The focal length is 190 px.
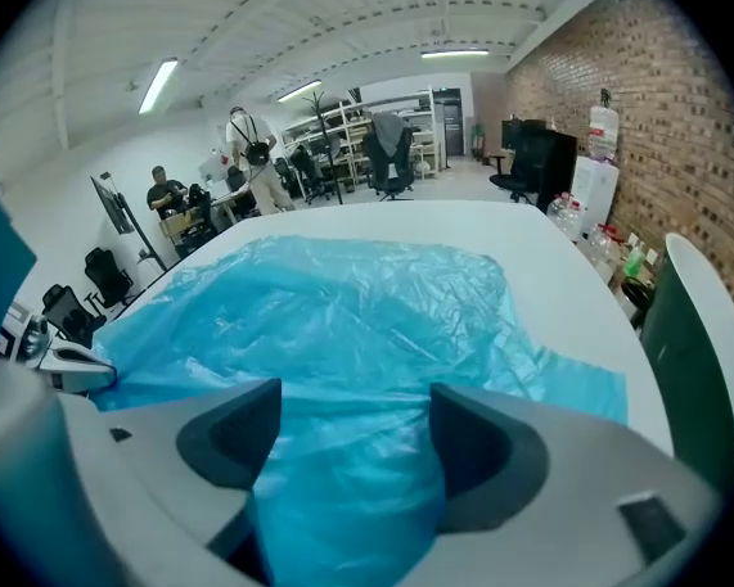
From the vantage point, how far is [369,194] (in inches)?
127.48

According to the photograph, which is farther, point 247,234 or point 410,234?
point 247,234

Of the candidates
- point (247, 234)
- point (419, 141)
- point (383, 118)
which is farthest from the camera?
point (419, 141)

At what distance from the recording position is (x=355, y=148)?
3768 mm

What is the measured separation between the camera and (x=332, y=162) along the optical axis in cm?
232.9

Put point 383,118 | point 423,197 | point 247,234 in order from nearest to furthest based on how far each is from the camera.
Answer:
point 247,234, point 383,118, point 423,197

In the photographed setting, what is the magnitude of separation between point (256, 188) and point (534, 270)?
268.2cm

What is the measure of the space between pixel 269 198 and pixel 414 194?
2.137 m

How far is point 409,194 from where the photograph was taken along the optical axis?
9.464 ft

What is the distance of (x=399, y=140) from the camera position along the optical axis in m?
1.595

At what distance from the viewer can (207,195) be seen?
1.994m

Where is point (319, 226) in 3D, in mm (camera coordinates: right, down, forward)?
(-90, -128, 350)

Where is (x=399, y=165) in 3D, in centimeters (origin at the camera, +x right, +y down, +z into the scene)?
(34.5, -132.3, 177.6)

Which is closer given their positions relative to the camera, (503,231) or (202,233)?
(503,231)

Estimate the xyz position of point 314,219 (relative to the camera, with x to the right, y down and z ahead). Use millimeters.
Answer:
(-112, -160, 389)

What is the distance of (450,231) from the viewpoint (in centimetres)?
25.4

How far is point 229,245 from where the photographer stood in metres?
0.389

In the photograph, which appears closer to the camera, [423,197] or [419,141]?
[423,197]

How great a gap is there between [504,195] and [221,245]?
3353 mm

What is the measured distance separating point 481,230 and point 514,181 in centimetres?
219.1

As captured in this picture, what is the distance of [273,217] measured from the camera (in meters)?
0.475

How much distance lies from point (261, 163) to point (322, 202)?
1.788 meters

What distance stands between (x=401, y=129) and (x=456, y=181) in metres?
2.155
